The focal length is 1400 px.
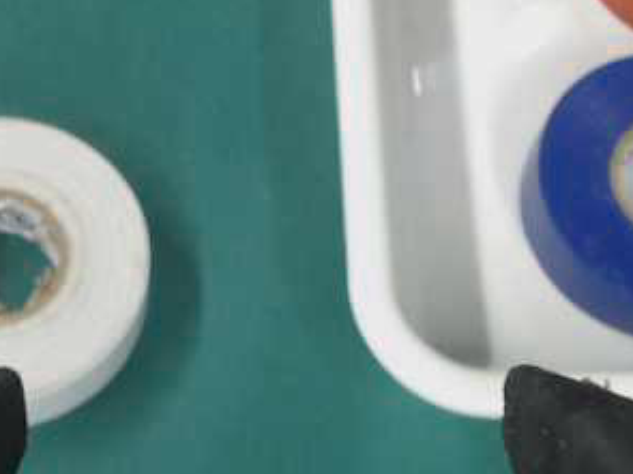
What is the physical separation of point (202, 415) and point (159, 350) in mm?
20

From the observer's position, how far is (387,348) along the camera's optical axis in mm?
307

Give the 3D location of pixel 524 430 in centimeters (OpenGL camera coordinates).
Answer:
(2.2, -2.0, -14.4)

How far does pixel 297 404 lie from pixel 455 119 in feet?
0.303

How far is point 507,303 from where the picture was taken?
1.169 feet

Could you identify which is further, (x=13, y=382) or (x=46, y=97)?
(x=46, y=97)

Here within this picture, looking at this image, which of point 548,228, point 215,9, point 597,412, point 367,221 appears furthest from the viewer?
point 215,9

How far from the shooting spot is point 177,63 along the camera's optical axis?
1.239 ft

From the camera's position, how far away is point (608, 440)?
0.121 metres

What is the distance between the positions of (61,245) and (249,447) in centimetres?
6.6

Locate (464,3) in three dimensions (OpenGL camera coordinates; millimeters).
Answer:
(41, 65, -395)

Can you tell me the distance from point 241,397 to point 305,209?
0.180 ft

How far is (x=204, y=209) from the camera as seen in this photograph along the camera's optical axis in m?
0.360

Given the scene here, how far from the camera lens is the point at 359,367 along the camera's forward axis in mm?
346

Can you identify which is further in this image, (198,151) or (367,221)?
(198,151)

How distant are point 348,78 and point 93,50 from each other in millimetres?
80

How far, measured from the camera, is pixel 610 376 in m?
0.310

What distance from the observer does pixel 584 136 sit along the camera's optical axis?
1.179ft

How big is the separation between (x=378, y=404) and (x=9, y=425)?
0.660 feet

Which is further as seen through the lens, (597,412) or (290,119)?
(290,119)

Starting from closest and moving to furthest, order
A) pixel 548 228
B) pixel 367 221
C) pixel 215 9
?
1. pixel 367 221
2. pixel 548 228
3. pixel 215 9

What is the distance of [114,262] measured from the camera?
33.2 centimetres

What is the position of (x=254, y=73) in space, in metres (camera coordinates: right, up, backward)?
(-0.017, 0.044, -0.379)
